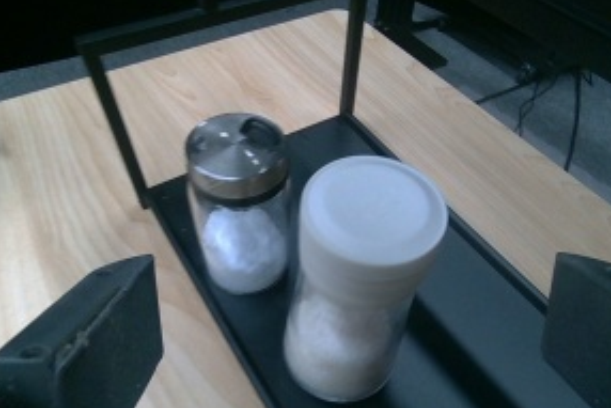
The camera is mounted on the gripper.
**Question:** Measured horizontally, which is nearer the left border of the photo: the white-capped jar or the metal-topped shaker?
**Answer:** the metal-topped shaker

**Question:** From the camera's spot, on which side of the white-capped jar should I tell someone to look for the metal-topped shaker, right or left?
**Answer:** left

